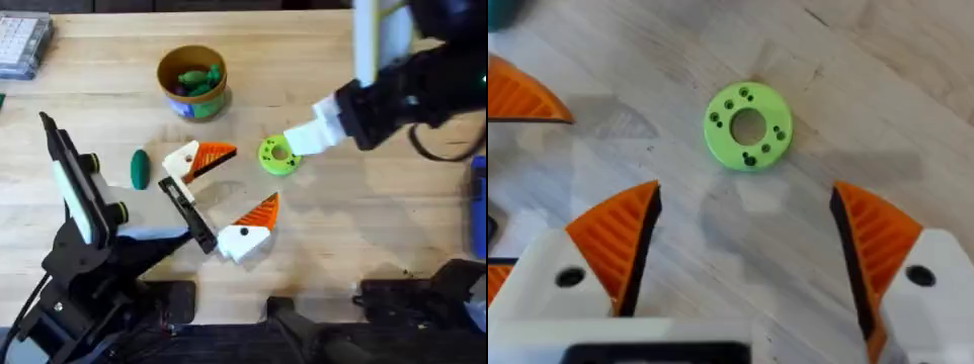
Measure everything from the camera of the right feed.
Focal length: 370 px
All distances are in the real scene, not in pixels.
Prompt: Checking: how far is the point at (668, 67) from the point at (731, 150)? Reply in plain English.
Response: Taking depth into account, the point at (668, 67) and the point at (731, 150) are 11.2cm apart.

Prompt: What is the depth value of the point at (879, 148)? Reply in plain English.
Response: The range from the camera to the point at (879, 148) is 38.2cm.

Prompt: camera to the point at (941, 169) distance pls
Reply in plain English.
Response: From the lens, the point at (941, 169) is about 37.9cm away.

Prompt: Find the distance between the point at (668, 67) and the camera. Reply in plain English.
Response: The distance between the lens and the point at (668, 67) is 38.9cm.

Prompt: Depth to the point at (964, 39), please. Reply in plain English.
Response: The point at (964, 39) sits 36.5cm from the camera.

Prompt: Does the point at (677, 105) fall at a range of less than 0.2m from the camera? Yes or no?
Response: no

